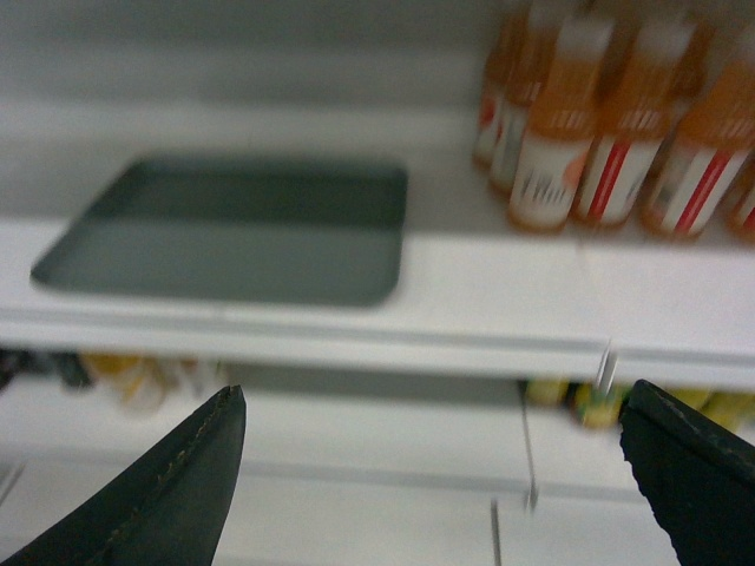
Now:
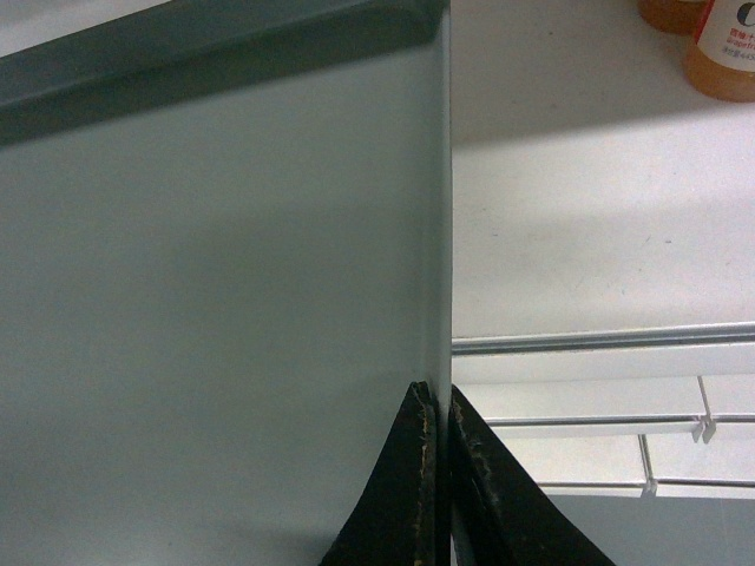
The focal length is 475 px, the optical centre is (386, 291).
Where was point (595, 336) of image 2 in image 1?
[437, 329]
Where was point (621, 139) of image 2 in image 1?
[469, 241]
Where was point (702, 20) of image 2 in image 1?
[513, 189]
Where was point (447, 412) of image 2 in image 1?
on the gripper
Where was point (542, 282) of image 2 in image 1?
[412, 299]
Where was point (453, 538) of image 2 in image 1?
on the gripper
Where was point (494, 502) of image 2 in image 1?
on the gripper
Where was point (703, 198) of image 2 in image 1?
[507, 274]
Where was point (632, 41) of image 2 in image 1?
[485, 198]
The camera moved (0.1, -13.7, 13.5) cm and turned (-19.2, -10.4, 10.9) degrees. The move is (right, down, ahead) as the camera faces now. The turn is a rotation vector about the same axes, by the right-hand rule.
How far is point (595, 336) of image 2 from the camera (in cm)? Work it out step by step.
Match in image 1: (437, 329)
Lens distortion: small
Corrected for the turn = (437, 329) rotated by (19.2, 10.4, -10.9) degrees = (522, 146)
Parallax in y = 146 − 336 = -190 px
Pixels from centre = 146 − 291 = -145 px
Depth = (focal length × move down − pixels from centre × move ahead) ÷ parallax = (475 × (-13.7) − (-145) × 13.5) ÷ (-190) = (-6507.5 − (-1957.5)) ÷ (-190) = -4550 ÷ (-190) = 23.9 cm
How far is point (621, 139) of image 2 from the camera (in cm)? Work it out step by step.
Match in image 1: (469, 241)
Lens distortion: small
Corrected for the turn = (469, 241) rotated by (19.2, 10.4, -10.9) degrees = (547, 33)
Parallax in y = 33 − 139 = -106 px
Pixels from centre = 33 − 291 = -258 px
Depth = (focal length × move down − pixels from centre × move ahead) ÷ parallax = (475 × (-13.7) − (-258) × 13.5) ÷ (-106) = (-6507.5 − (-3483)) ÷ (-106) = -3024.5 ÷ (-106) = 28.5 cm
